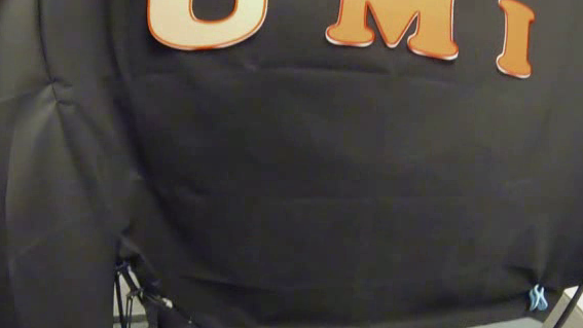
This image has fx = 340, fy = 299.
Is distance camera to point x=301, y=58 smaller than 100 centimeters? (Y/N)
Y
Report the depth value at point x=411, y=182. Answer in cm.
84.0
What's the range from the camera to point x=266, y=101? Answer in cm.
76.3
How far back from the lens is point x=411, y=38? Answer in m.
0.717
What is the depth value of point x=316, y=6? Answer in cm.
69.1
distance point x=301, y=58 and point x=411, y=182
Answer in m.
0.457
